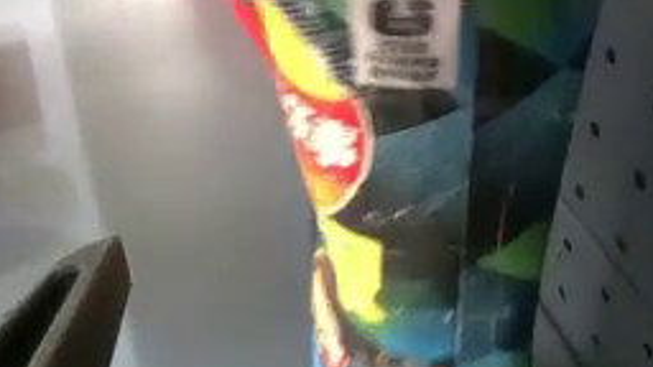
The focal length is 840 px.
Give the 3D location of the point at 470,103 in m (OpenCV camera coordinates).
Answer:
(0.023, -0.013, 0.136)

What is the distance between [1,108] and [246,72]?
4.97 inches

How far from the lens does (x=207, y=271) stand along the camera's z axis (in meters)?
0.347

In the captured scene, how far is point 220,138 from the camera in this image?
409 mm

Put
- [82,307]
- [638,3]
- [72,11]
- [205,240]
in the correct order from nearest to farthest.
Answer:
[82,307]
[638,3]
[205,240]
[72,11]

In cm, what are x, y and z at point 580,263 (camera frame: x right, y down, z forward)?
(8.6, 2.7, 27.4)

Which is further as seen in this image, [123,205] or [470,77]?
[123,205]

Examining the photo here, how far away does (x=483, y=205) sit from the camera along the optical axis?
15.1cm

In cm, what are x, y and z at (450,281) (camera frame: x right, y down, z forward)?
(2.5, 2.0, 16.3)

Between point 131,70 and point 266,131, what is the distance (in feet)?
0.314

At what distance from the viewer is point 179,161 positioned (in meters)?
0.401

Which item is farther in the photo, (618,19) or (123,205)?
(123,205)

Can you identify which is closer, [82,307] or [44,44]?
[82,307]

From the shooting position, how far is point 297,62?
0.469 feet

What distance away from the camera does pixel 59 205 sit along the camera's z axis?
388mm

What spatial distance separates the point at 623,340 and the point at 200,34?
30.3 centimetres

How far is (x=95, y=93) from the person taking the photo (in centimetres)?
44.8

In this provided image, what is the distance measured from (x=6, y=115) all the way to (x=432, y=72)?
35.8cm

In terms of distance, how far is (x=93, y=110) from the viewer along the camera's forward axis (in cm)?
43.8

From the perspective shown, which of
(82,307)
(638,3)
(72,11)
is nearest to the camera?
(82,307)

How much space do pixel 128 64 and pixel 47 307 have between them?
37.4cm

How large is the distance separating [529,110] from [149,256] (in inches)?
9.69

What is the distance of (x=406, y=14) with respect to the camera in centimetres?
12.5
